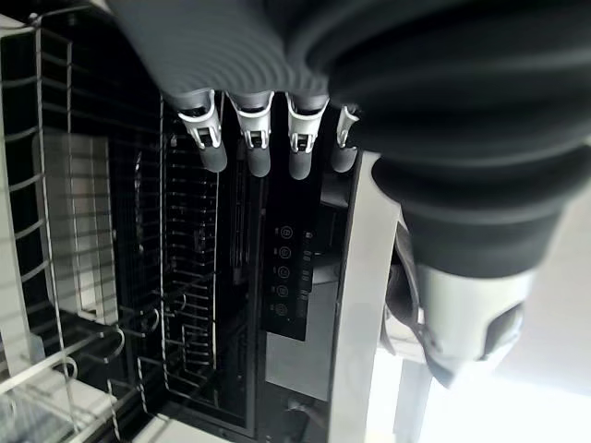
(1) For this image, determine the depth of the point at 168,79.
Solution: Its depth is about 3 inches.
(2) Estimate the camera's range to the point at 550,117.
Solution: Looks like 2 inches.
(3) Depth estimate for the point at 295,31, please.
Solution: Roughly 2 inches.
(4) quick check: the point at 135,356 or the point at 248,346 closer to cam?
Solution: The point at 248,346 is nearer the lens.
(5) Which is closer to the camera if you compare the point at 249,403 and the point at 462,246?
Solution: The point at 462,246 sits closer.
